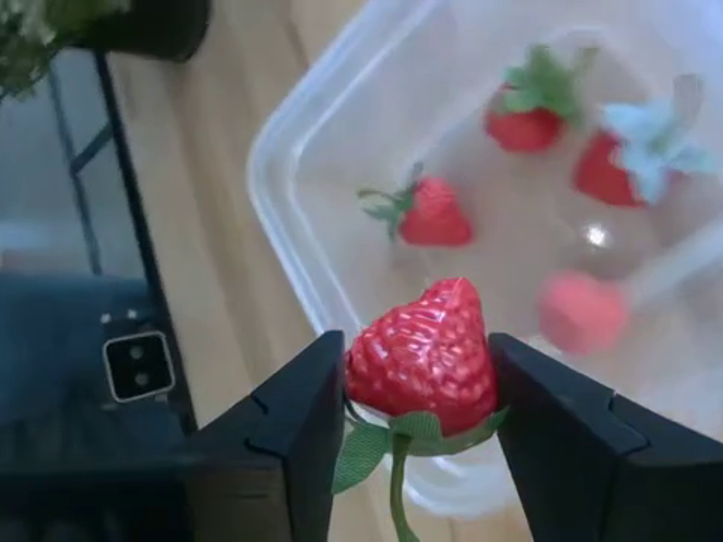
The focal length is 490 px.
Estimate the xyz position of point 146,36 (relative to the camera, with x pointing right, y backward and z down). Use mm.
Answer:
(-142, -329, -156)

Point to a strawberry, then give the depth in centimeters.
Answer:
[420,359], 9.1 centimeters

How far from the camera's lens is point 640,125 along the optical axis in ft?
0.536

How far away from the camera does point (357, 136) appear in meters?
0.242

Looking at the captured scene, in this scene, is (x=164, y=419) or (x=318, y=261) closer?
(x=318, y=261)

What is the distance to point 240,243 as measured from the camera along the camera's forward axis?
32.6 cm

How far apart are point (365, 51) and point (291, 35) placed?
121 mm

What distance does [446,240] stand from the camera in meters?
0.216

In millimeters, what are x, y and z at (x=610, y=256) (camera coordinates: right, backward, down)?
(101, -194, -6)

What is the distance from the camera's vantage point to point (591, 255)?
0.199 metres

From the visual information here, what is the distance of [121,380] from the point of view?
1.086ft

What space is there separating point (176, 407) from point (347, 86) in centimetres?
26.1

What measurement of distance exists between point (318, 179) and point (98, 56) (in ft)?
0.978

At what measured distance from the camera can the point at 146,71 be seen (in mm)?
383

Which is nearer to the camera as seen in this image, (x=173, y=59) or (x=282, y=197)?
(x=282, y=197)

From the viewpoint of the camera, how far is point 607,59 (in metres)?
0.192

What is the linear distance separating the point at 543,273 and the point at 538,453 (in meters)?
0.142

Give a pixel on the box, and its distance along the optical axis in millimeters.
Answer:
[297,136], 221 millimeters
